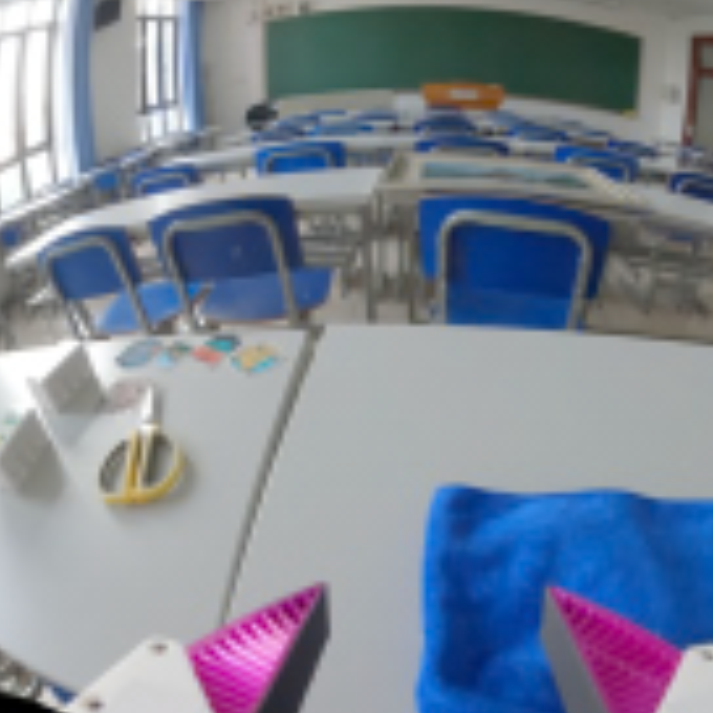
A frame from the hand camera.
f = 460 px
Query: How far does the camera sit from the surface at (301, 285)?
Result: 132.0 centimeters.
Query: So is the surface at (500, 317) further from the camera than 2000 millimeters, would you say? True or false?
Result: False.
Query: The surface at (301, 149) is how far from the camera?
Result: 185.5 centimeters.
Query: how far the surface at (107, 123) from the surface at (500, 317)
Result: 526.7 centimeters.
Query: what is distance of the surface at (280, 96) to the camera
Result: 610.9 centimeters.
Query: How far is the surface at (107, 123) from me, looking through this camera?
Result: 411.4 centimeters.
